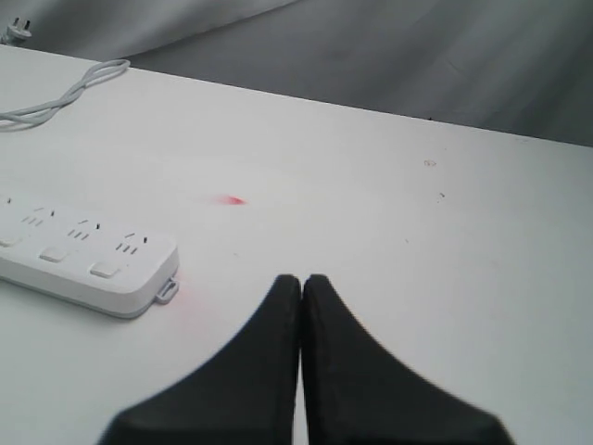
Operator: Which is closer: point (561, 222), point (220, 389)?
Robot: Point (220, 389)
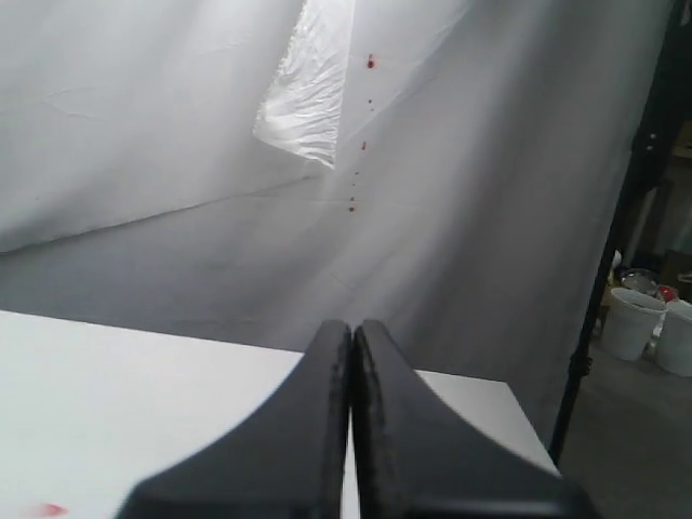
Operator: Which is closer: point (58, 186), point (355, 350)?
Robot: Point (355, 350)
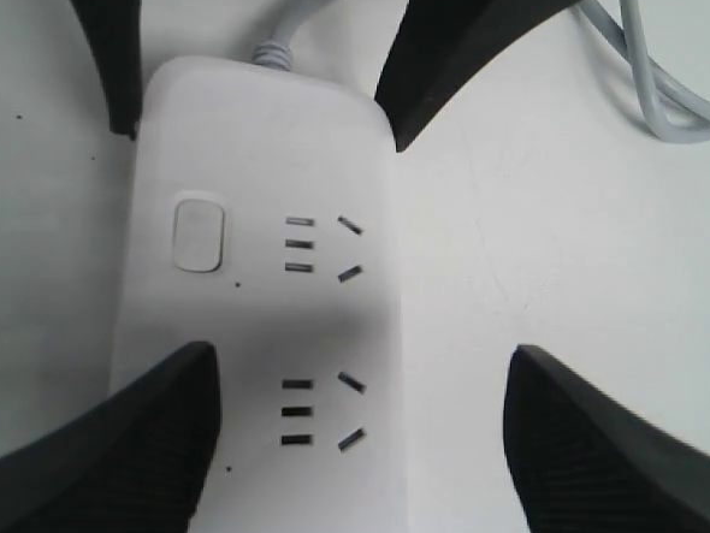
Operator: Which is closer: point (195, 497), point (61, 401)?
Robot: Point (195, 497)
